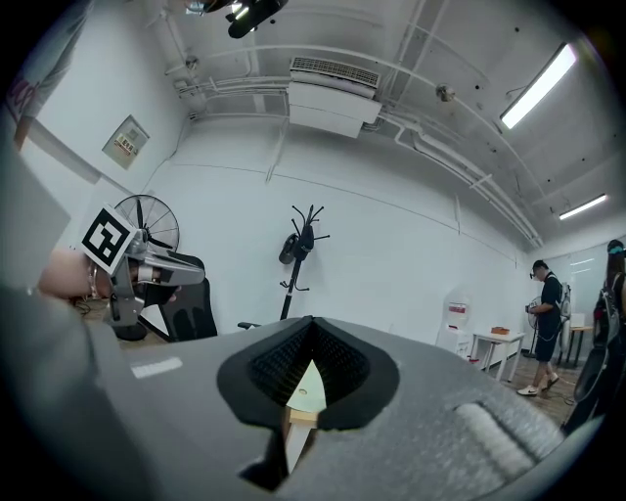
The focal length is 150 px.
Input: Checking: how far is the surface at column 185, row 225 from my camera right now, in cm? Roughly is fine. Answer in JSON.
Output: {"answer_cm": 130}
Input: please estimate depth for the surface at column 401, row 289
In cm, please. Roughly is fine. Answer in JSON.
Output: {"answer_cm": 130}
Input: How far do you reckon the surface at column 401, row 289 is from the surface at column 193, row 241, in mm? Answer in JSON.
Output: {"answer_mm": 2153}
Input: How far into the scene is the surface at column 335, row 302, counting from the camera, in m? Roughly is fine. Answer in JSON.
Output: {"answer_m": 1.25}
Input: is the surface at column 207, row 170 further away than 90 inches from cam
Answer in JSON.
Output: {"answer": false}
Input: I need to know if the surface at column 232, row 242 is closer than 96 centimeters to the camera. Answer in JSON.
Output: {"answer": false}
